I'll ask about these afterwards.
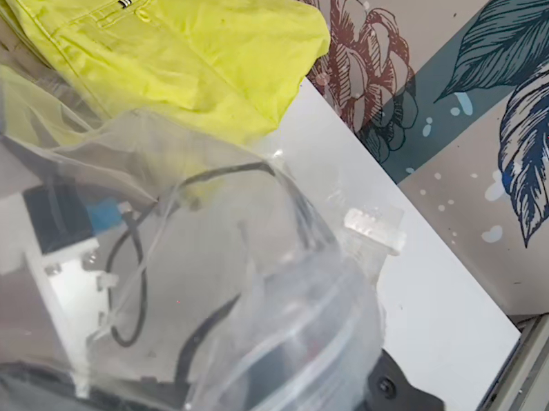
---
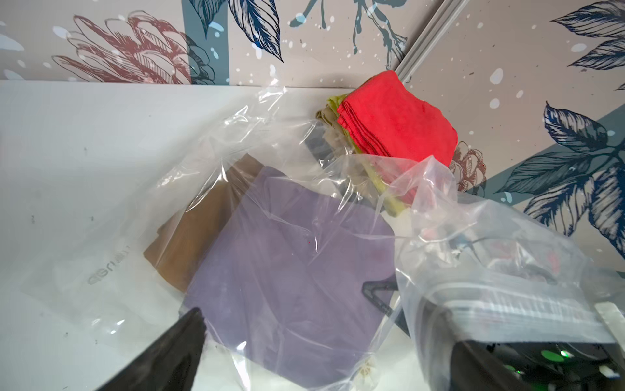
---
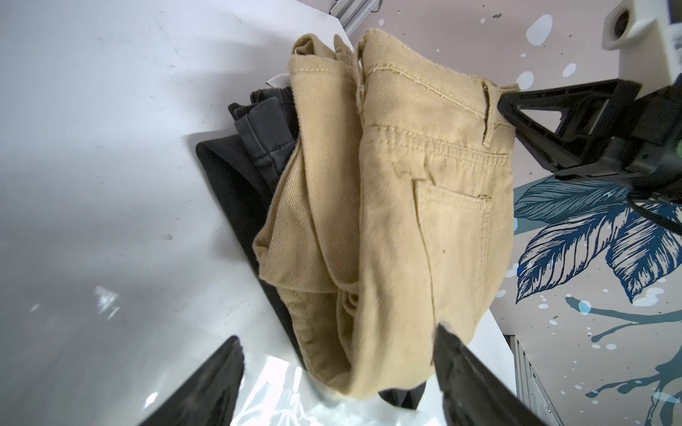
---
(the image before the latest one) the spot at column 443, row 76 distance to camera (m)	0.670
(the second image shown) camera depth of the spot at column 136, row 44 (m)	0.426
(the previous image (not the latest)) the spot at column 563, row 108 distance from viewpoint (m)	0.471
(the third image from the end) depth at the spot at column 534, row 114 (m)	0.551
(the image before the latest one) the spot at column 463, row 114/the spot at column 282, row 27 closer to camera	spot at column 282, row 27
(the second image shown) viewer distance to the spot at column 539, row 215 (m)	0.538
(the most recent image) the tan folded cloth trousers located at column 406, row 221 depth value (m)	0.136
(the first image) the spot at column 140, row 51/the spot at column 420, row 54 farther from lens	spot at column 420, row 54
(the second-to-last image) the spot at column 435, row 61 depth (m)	0.683
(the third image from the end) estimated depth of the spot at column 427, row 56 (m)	0.590
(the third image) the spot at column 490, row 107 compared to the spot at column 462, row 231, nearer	spot at column 462, row 231
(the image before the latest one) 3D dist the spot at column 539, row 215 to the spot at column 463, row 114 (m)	0.306
